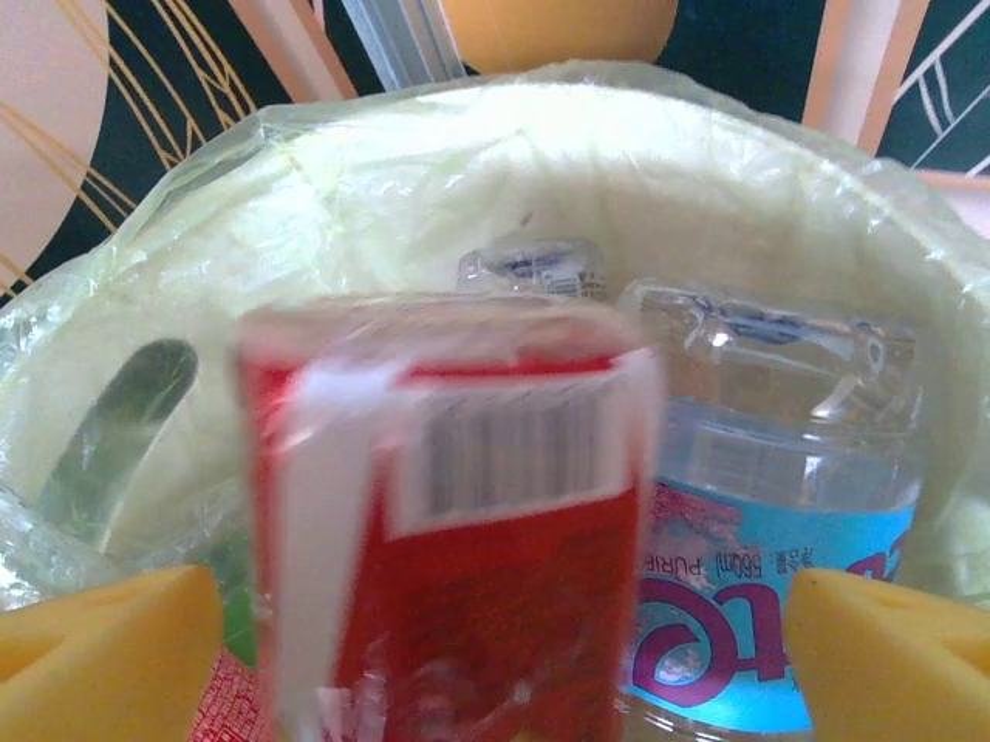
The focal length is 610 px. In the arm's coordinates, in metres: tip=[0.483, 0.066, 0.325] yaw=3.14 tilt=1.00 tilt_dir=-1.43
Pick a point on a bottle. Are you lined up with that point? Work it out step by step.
Bottle: pixel (792, 456)
Where the gripper would land if lowered straight down: (501, 597)
Error right in the image ≈ 0.051 m
Error up in the image ≈ 0.026 m
Image right, in the arm's axes = (cos(yaw), sin(yaw)) = (cos(3.14), sin(3.14)) = (-1.000, 0.002)
Image up, in the arm's axes = (-sin(yaw), cos(yaw)) = (-0.002, -1.000)
Move = error right · image right + error up · image up = 0.051 · (-1.000, 0.002) + 0.026 · (-0.002, -1.000) = (-0.051, -0.026) m
Target = tip + move = (0.483, 0.066) + (-0.051, -0.026) = (0.432, 0.040) m
Distance to move = √((-0.051)² + (-0.026)²) = 0.057 m
Lined up (within 0.02 m)? 0.057 ≥ 0.02, so no
